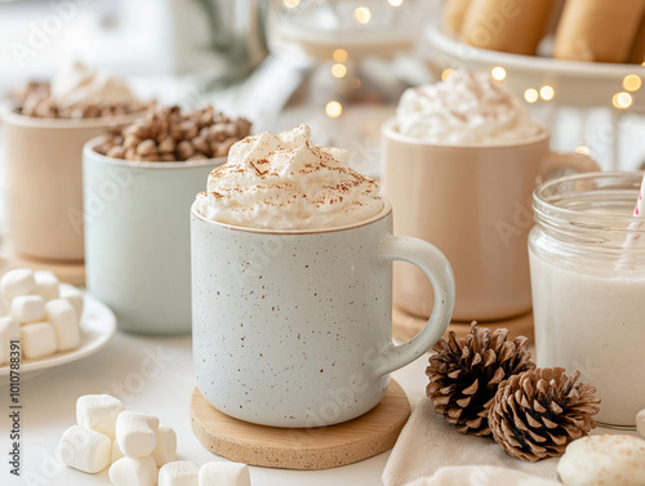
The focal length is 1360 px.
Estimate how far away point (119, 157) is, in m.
0.731
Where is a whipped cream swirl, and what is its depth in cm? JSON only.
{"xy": [288, 186], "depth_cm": 60.1}
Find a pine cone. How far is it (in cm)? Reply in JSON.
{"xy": [542, 413], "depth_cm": 59.4}
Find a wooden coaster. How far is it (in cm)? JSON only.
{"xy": [302, 440], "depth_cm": 61.3}
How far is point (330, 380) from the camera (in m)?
0.608
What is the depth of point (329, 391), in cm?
60.9
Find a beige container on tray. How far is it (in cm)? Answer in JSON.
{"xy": [470, 217], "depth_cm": 72.1}
